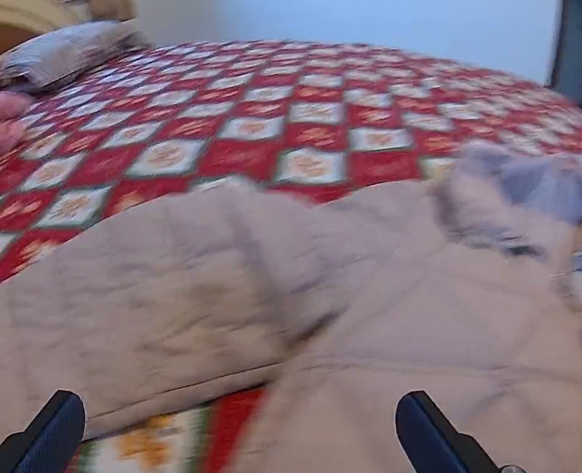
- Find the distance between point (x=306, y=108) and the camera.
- 62.3cm
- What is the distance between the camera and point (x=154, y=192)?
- 41.1cm
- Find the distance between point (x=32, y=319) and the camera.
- 22.0cm
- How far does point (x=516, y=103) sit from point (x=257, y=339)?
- 94.0cm
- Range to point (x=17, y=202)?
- 41.4cm
